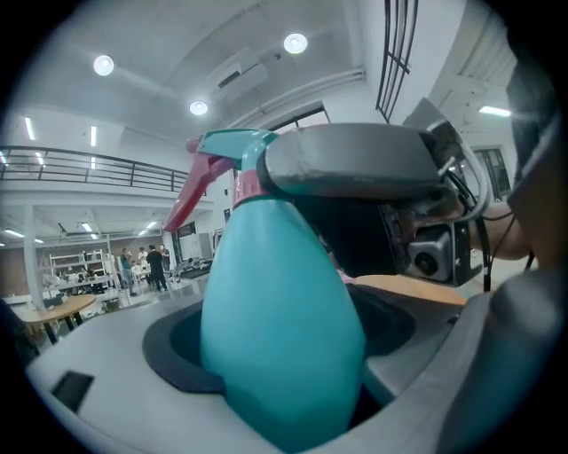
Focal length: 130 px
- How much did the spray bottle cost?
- The photo doesn't show what the spray bottle cost, so I can't tell.
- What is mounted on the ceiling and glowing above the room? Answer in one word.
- Lights
- camera distance: the pink trigger at (192,195) less than the spot at (282,304)? (yes/no)
- No
- What depth does the camera see the spot at (390,230) at in inches?
- 3in
- How long would a straight line from the spot at (219,148) to the pink trigger at (192,195) be in inches?
- 2in
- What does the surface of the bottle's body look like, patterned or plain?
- Plain and smooth
- Estimate how far from the lens the spot at (219,148) is. (in inches)
- 4in
